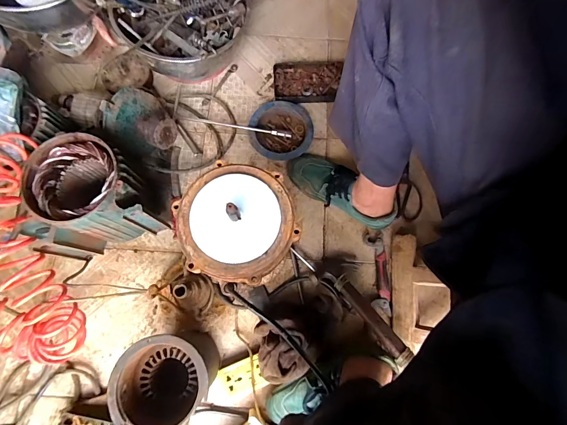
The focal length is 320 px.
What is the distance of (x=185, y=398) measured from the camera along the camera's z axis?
529 mm

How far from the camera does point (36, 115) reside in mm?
653

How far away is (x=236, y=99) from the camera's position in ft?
2.717

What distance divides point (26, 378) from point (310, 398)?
0.579 meters

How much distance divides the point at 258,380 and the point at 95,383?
0.335 m

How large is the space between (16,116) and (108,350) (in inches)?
19.58

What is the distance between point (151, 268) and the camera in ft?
2.365

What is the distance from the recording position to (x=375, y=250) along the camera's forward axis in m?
0.733

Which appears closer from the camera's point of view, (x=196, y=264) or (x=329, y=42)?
(x=196, y=264)

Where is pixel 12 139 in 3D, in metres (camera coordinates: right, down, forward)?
(-0.509, -0.137, 0.596)

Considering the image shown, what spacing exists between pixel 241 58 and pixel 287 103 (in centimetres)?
20.2

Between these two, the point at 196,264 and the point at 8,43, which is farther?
the point at 8,43

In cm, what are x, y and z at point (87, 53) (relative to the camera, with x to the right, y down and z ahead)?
(-50.1, -40.8, 81.3)

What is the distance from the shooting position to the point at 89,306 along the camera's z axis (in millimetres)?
692

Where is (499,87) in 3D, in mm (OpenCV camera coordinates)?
(221, -128, 333)

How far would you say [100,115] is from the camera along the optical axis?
646 millimetres

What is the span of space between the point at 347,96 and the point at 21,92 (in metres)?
0.629

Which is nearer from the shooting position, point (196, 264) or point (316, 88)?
point (196, 264)

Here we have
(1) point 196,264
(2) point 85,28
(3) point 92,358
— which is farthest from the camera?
(2) point 85,28

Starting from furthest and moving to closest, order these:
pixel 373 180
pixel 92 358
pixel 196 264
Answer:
pixel 92 358, pixel 373 180, pixel 196 264

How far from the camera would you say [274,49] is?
87.5cm

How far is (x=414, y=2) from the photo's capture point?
1.044ft

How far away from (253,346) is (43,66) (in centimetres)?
89.7
